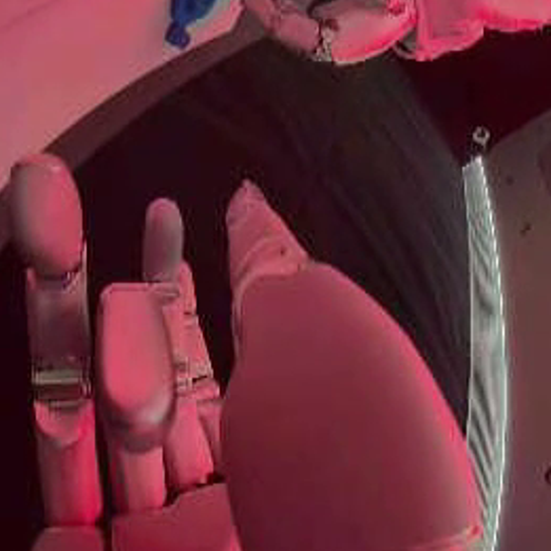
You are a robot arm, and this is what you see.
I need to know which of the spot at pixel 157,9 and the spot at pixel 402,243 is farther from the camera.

The spot at pixel 402,243

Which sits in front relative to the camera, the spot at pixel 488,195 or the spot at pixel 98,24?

The spot at pixel 98,24

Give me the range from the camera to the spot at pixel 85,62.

172 mm

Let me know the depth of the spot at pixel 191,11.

233 mm

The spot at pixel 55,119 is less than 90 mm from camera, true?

No

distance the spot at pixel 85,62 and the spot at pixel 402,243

1387 mm

